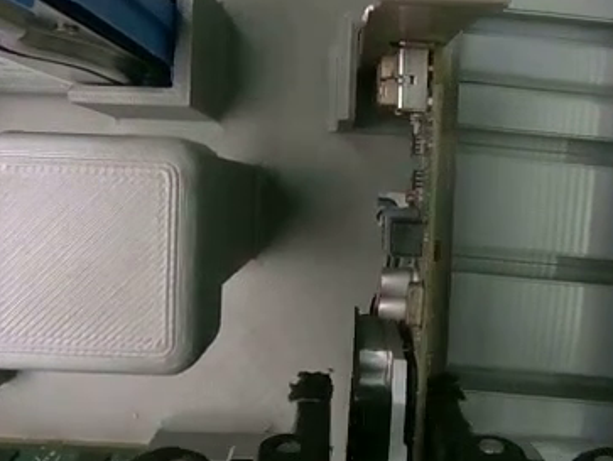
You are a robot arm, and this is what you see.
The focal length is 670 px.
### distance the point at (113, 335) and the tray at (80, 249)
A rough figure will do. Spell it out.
One centimetre.

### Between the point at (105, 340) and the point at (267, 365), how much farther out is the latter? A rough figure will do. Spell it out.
Fifteen centimetres.

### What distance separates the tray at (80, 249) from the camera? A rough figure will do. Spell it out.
Eight centimetres.

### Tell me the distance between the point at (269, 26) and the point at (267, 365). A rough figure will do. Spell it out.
Eleven centimetres.

